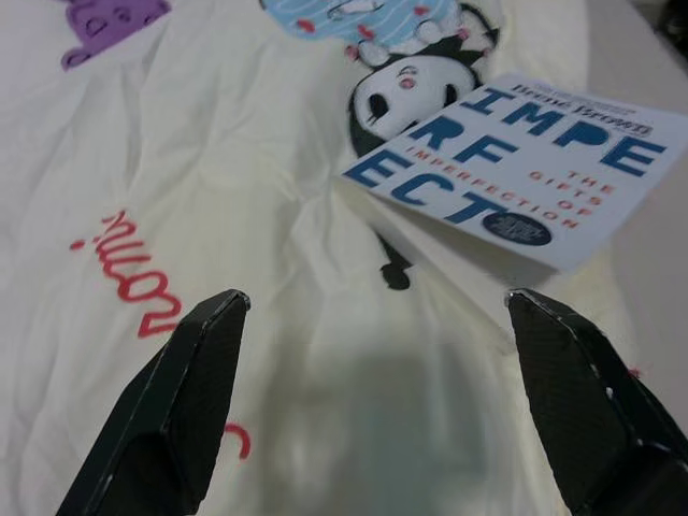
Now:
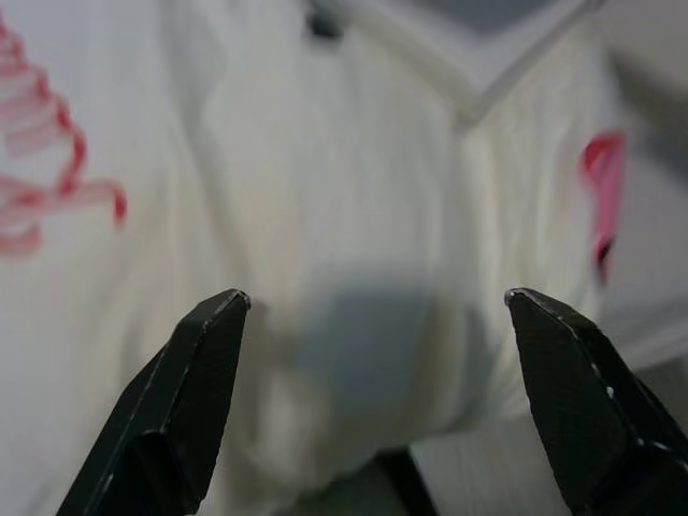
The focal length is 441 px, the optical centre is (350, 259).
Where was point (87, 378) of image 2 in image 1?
out of view
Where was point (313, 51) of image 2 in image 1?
[391, 300]
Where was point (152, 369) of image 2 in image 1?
on the gripper
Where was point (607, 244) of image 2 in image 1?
hidden
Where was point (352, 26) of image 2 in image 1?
[420, 270]
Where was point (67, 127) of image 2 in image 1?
hidden
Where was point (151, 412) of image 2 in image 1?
on the gripper
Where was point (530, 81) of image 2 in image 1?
hidden
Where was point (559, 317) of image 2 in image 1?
on the gripper
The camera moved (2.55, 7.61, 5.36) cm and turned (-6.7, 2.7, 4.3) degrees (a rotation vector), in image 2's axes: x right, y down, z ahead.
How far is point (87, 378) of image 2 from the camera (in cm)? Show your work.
Match in image 1: out of view, so can't triangulate
Estimated depth ≈ 11.7 cm
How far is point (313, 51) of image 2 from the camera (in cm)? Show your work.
Match in image 1: (391, 300)
Lens distortion: small
With the camera's turn undone = (391, 300) rotated by (6.7, -2.7, -4.3) degrees = (371, 246)
Parallax in y = 246 - 51 = 195 px
Pixels from centre = 246 - 259 = -13 px
Depth = (focal length × move down - pixels from centre × move ahead) / parallax = (441 × 7.61 - (-13) × 5.36) / 195 = (3356.01 - (-69.68)) / 195 = 3425.69 / 195 = 17.6 cm
